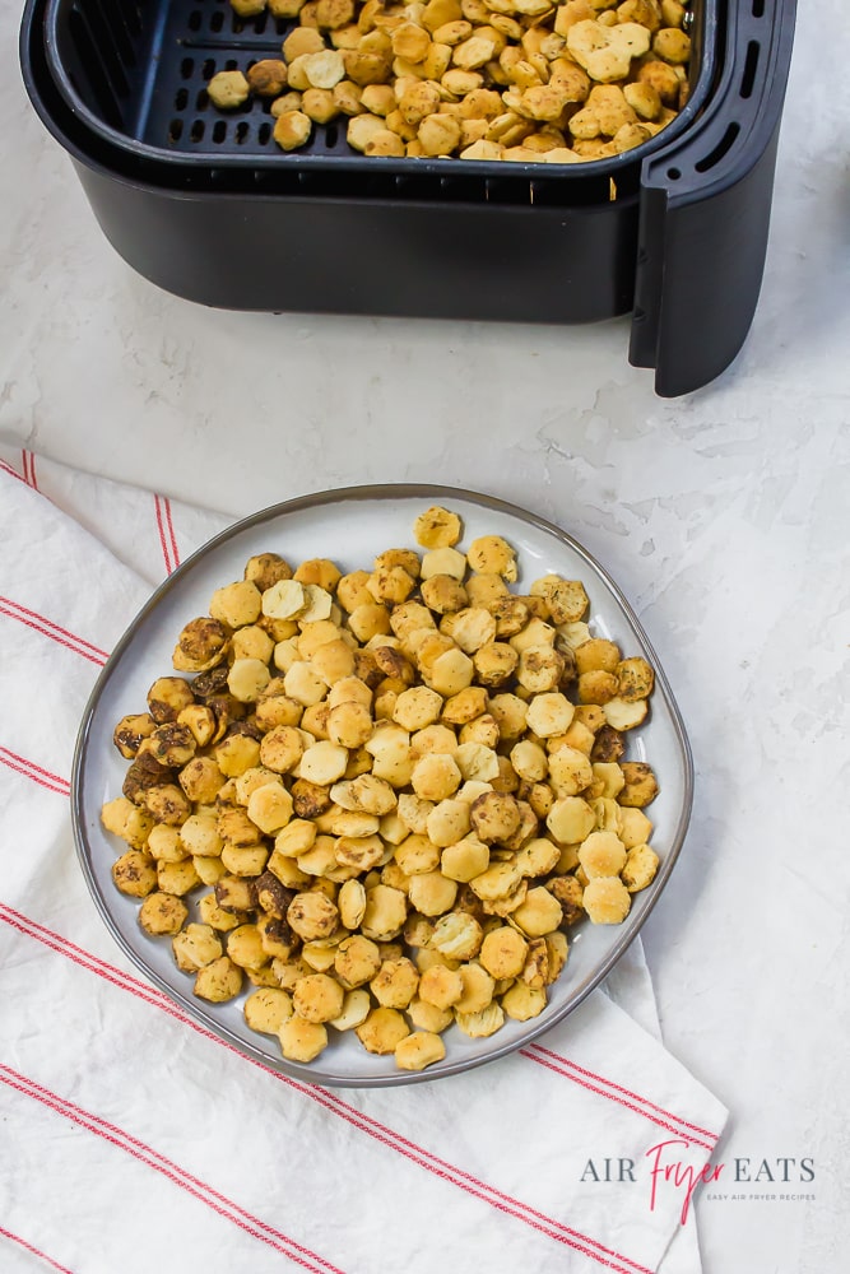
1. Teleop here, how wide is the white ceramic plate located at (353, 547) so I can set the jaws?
8.4 inches.
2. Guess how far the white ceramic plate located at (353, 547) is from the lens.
31.3 inches.
